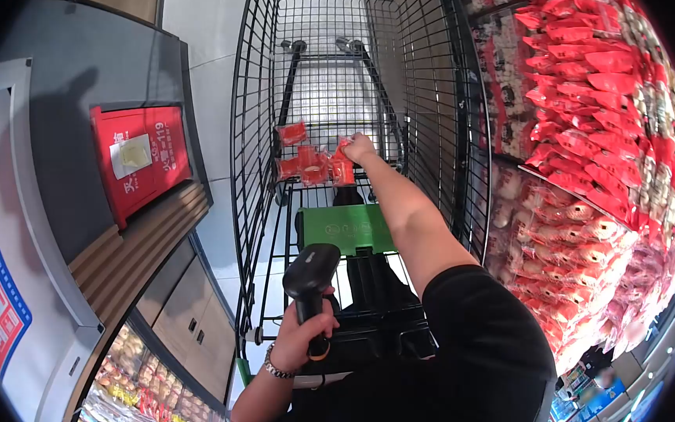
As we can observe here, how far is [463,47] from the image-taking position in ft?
1.17

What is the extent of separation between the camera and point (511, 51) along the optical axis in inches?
10.27

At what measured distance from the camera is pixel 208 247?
118.4 centimetres

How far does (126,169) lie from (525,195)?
97.7 centimetres

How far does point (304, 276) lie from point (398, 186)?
0.797 ft

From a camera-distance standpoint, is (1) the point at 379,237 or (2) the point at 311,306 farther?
(1) the point at 379,237

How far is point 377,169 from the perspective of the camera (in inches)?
19.58

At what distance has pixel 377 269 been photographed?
49.0 cm

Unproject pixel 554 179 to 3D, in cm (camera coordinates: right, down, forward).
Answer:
(30.9, -4.6, 23.6)

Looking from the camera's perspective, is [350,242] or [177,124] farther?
[177,124]

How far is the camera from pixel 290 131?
644mm

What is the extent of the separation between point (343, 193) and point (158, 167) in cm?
79.2

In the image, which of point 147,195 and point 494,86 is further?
point 147,195

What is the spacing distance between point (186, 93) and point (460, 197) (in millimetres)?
1121

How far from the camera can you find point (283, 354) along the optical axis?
0.28 meters

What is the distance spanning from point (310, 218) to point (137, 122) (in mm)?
657

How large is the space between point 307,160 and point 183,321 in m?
0.92

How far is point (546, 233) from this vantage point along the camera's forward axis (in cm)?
28.0

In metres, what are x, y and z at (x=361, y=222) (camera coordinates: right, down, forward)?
(0.057, 0.028, 0.570)

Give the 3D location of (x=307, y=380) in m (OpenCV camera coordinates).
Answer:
(-0.052, 0.302, 0.352)

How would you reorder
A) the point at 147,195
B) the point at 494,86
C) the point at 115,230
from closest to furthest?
the point at 494,86, the point at 115,230, the point at 147,195

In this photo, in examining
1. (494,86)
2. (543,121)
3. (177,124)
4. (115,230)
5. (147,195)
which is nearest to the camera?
(543,121)

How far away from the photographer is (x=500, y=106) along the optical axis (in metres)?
0.35
